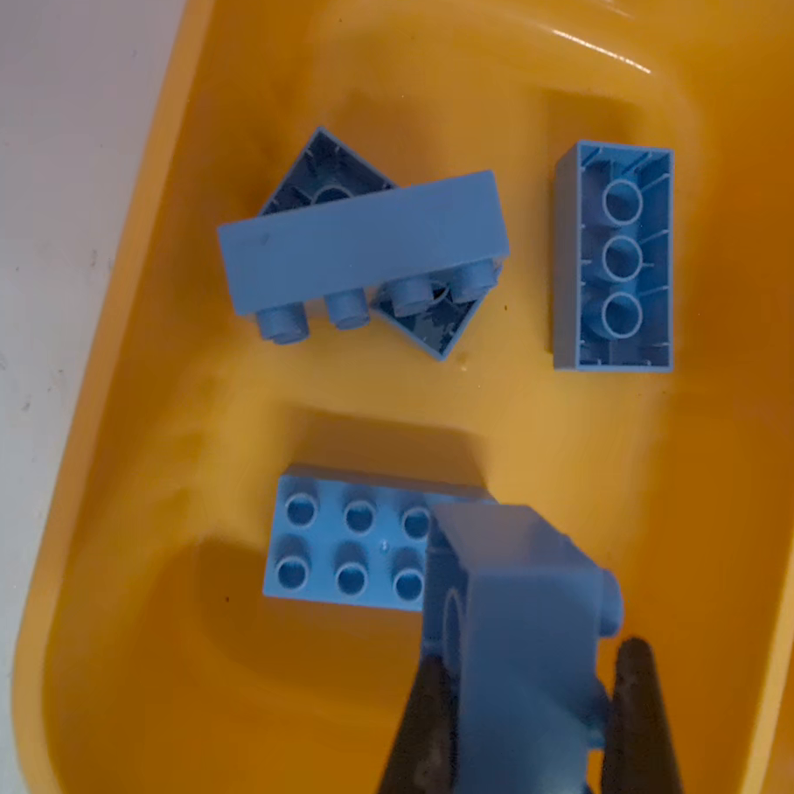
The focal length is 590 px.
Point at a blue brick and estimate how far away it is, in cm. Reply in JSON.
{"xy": [613, 184], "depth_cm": 17.6}
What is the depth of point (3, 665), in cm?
17.2
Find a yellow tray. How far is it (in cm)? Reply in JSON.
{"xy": [473, 5], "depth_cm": 19.0}
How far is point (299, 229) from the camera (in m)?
0.132
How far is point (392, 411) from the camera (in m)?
0.188
